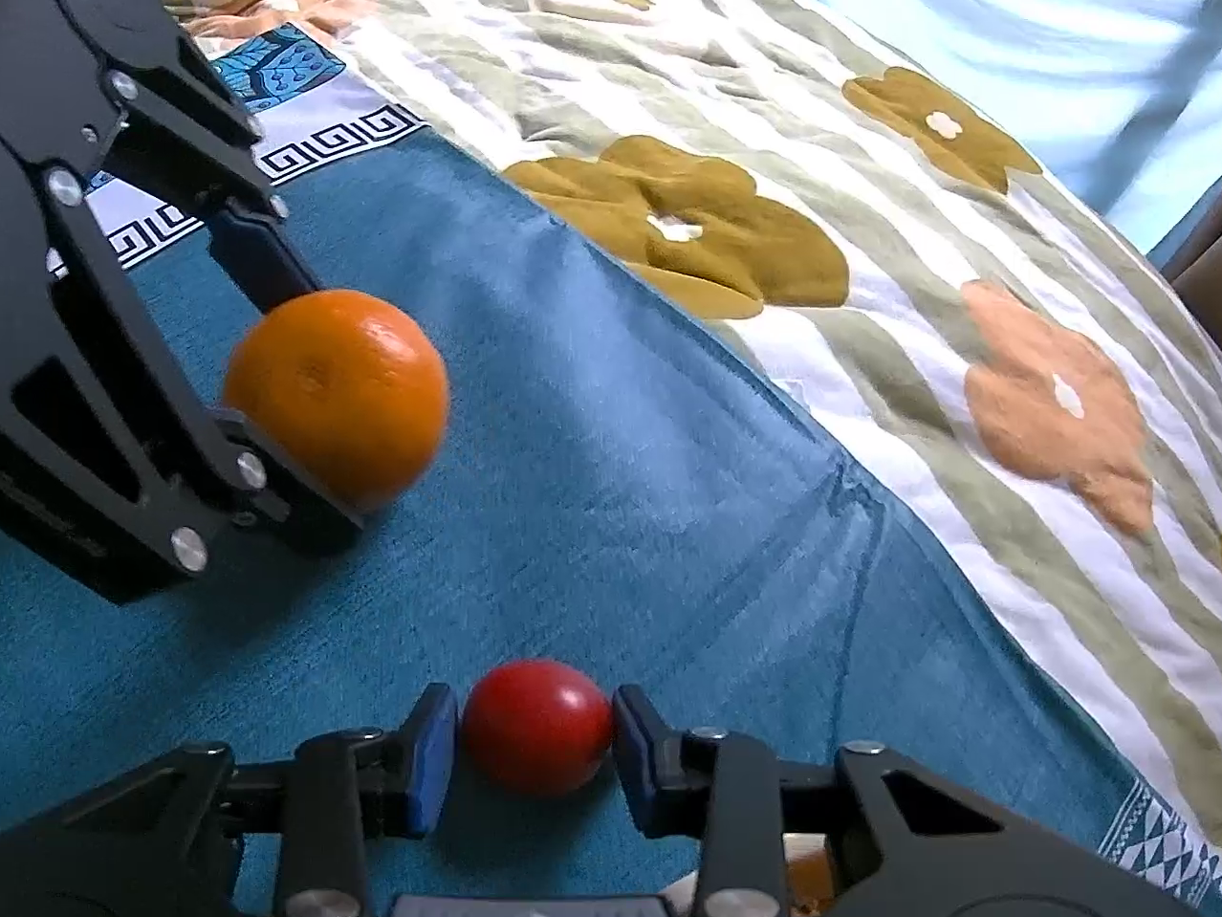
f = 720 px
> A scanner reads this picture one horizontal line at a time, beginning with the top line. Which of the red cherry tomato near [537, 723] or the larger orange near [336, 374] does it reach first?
The larger orange
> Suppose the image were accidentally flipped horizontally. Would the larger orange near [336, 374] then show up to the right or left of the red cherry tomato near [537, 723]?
Right
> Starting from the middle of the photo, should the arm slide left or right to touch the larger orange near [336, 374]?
Left
